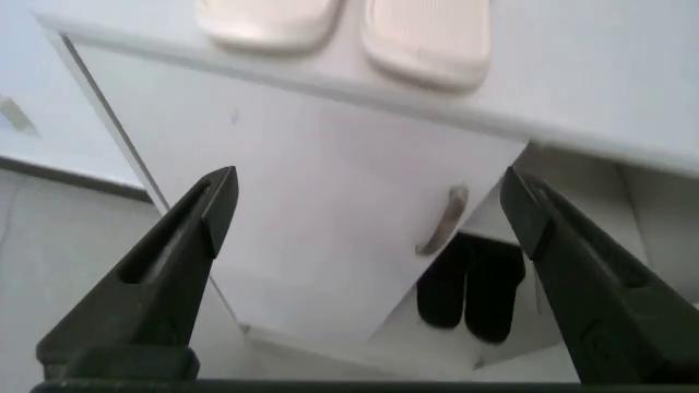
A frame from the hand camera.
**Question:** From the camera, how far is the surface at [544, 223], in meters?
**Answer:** Around 0.098 m.

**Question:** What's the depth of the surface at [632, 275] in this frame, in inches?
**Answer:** I'd say 3.1 in.

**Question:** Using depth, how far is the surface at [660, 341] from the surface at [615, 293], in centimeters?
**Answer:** Approximately 1.2 cm.

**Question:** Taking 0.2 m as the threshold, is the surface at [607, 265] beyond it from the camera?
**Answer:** no

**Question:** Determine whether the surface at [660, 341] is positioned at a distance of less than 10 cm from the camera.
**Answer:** yes

